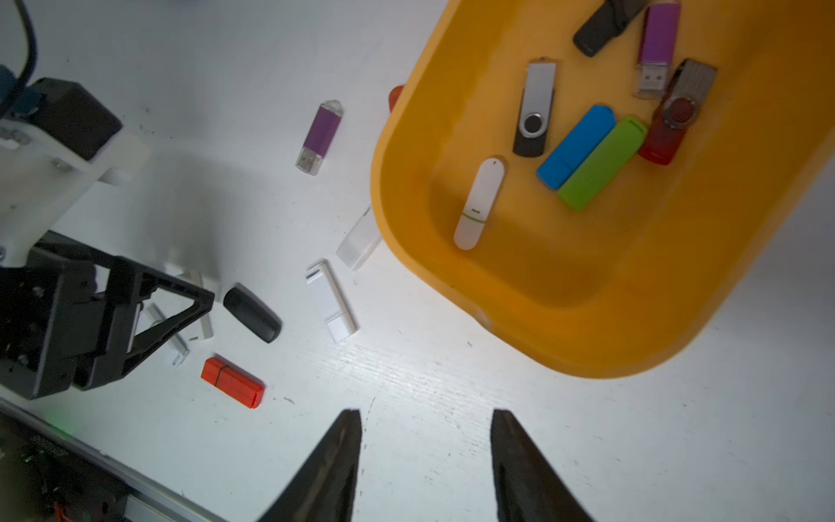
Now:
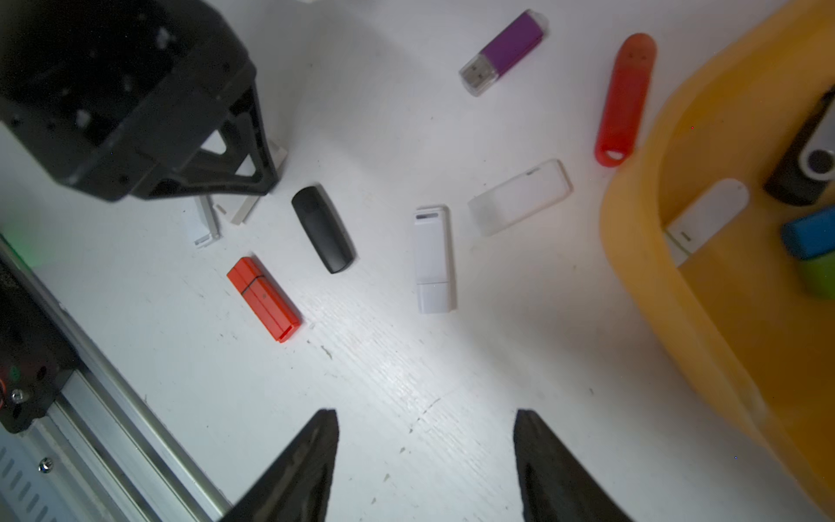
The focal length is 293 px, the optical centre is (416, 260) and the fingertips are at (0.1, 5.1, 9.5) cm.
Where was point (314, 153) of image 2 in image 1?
[229, 264]
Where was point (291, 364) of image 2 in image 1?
[269, 420]
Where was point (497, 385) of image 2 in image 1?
[408, 368]
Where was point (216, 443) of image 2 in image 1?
[241, 501]
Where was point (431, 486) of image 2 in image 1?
[393, 462]
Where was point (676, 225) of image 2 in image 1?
[467, 206]
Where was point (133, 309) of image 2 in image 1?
[150, 431]
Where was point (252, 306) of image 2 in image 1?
[225, 391]
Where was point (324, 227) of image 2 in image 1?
[251, 313]
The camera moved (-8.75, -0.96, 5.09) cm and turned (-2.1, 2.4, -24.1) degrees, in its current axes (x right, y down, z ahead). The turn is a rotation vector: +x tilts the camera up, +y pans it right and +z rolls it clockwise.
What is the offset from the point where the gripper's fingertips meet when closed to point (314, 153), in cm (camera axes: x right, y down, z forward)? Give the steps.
Match in image 1: (229, 264)
Lens distortion: small
Without the rotation = (229, 264) rotated by (2.1, -2.4, 24.1) degrees = (228, 172)
Disparity in x = 228 − 314 = -86 px
Pixels from centre = 228 − 416 = -188 px
Depth = (focal length × move right − pixels from centre × move ahead) ÷ disparity = (293 × (-8.75) − (-188) × 5.09) ÷ (-86) = (-2563.75 − (-956.92)) ÷ (-86) = -1606.83 ÷ (-86) = 18.7 cm
Right of the camera ≈ -6.5 cm
Down from the camera ≈ -6.3 cm
From the fingertips = (right, down, depth) − fingertips = (-6.5, -6.3, 18.7) − (0.1, 5.1, 9.5) = (-6.6, -11.4, 9.2) cm
Between the fingers? no
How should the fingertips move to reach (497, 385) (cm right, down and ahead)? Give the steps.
Match in image 1: (408, 368)
Lens distortion: small
Without the rotation = (408, 368) rotated by (2.1, -2.4, 24.1) degrees = (355, 342)
Disparity in x = 355 − 497 = -142 px
Pixels from centre = 355 − 416 = -61 px
Depth = (focal length × move right − pixels from centre × move ahead) ÷ disparity = (293 × (-8.75) − (-61) × 5.09) ÷ (-142) = (-2563.75 − (-310.49)) ÷ (-142) = -2253.26 ÷ (-142) = 15.9 cm
Right of the camera ≈ 4.4 cm
Down from the camera ≈ 6.3 cm
From the fingertips = (right, down, depth) − fingertips = (4.4, 6.3, 15.9) − (0.1, 5.1, 9.5) = (4.3, 1.2, 6.4) cm
Between the fingers? no
